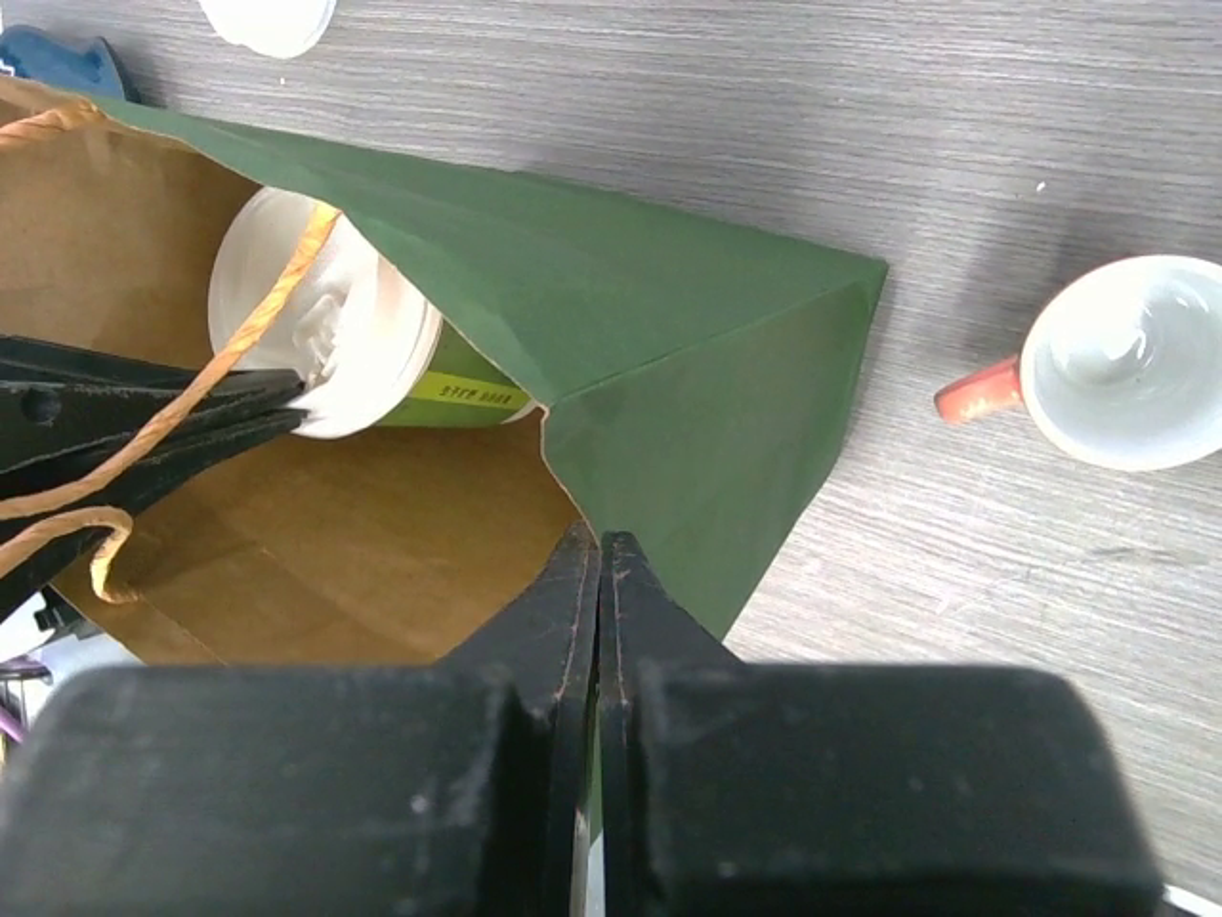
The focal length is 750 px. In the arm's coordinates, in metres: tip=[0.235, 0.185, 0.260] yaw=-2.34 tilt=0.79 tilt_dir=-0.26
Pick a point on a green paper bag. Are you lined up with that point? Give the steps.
Green paper bag: at (684, 344)
Spot straight below the gripper: (656, 512)
Gap right in the image ≈ 0.006 m
Gap up in the image ≈ 0.039 m
Image right, in the arm's axes = (cos(yaw), sin(yaw)) = (cos(-2.34), sin(-2.34)) = (-0.696, -0.718)
Image up, in the arm's axes = (-sin(yaw), cos(yaw)) = (0.718, -0.696)
Move = gap right × image right + gap up × image up = 0.006 × (-0.696, -0.718) + 0.039 × (0.718, -0.696) = (0.024, -0.031) m
New position = tip + move = (0.235, 0.185) + (0.024, -0.031) = (0.259, 0.154) m
Length of the move = √(0.024² + (-0.031)²) = 0.039 m
Lined up (within 0.02 m)? 0.039 ≥ 0.02, so no
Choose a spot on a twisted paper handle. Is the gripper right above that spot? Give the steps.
Twisted paper handle: at (23, 543)
Spot straight below the gripper: (656, 512)
Gap right in the image ≈ -0.108 m
Gap up in the image ≈ -0.002 m
Image right, in the arm's axes = (cos(yaw), sin(yaw)) = (cos(-2.34), sin(-2.34)) = (-0.696, -0.718)
Image up, in the arm's axes = (-sin(yaw), cos(yaw)) = (0.718, -0.696)
Move = gap right × image right + gap up × image up = -0.108 × (-0.696, -0.718) + (-0.002) × (0.718, -0.696) = (0.074, 0.079) m
New position = tip + move = (0.235, 0.185) + (0.074, 0.079) = (0.309, 0.264) m
Length of the move = √(0.074² + 0.079²) = 0.108 m
Lined up (within 0.02 m)? 0.108 ≥ 0.02, so no
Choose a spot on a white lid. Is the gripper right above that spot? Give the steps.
White lid: at (281, 33)
Spot straight below the gripper: (656, 512)
Gap right in the image ≈ -0.322 m
Gap up in the image ≈ 0.199 m
Image right, in the arm's axes = (cos(yaw), sin(yaw)) = (cos(-2.34), sin(-2.34)) = (-0.696, -0.718)
Image up, in the arm's axes = (-sin(yaw), cos(yaw)) = (0.718, -0.696)
Move = gap right × image right + gap up × image up = -0.322 × (-0.696, -0.718) + 0.199 × (0.718, -0.696) = (0.367, 0.093) m
New position = tip + move = (0.235, 0.185) + (0.367, 0.093) = (0.602, 0.278) m
Length of the move = √(0.367² + 0.093²) = 0.379 m
Lined up (within 0.02 m)? 0.379 ≥ 0.02, so no
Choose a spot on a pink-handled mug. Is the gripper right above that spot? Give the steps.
Pink-handled mug: at (1114, 373)
Spot straight below the gripper: (656, 512)
Gap right in the image ≈ 0.114 m
Gap up in the image ≈ 0.022 m
Image right, in the arm's axes = (cos(yaw), sin(yaw)) = (cos(-2.34), sin(-2.34)) = (-0.696, -0.718)
Image up, in the arm's axes = (-sin(yaw), cos(yaw)) = (0.718, -0.696)
Move = gap right × image right + gap up × image up = 0.114 × (-0.696, -0.718) + 0.022 × (0.718, -0.696) = (-0.064, -0.097) m
New position = tip + move = (0.235, 0.185) + (-0.064, -0.097) = (0.171, 0.088) m
Length of the move = √((-0.064)² + (-0.097)²) = 0.116 m
Lined up (within 0.02 m)? 0.116 ≥ 0.02, so no
